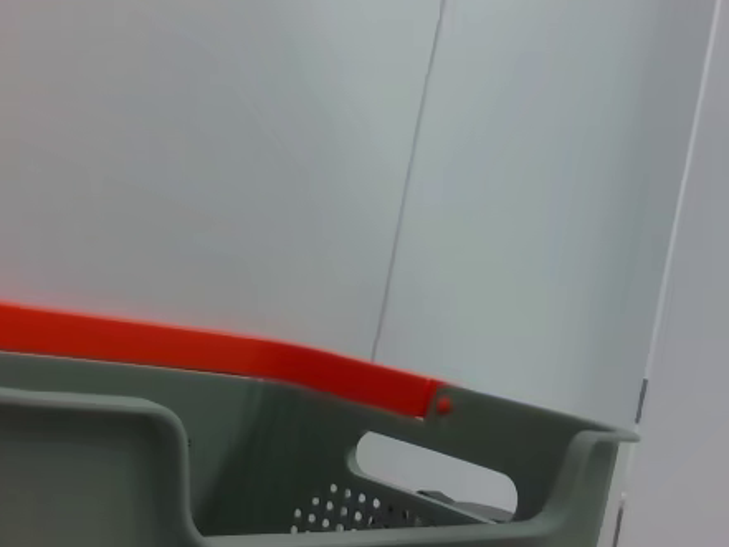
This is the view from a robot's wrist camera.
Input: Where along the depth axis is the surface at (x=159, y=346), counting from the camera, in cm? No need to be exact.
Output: 56cm
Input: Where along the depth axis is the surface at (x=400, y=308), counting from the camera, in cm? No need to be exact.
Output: 72cm
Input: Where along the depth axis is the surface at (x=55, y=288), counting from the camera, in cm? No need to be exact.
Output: 52cm
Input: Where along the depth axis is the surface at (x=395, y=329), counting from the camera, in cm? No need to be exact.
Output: 72cm
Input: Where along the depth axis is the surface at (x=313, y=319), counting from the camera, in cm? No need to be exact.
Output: 66cm
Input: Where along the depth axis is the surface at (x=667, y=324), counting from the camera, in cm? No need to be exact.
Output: 98cm
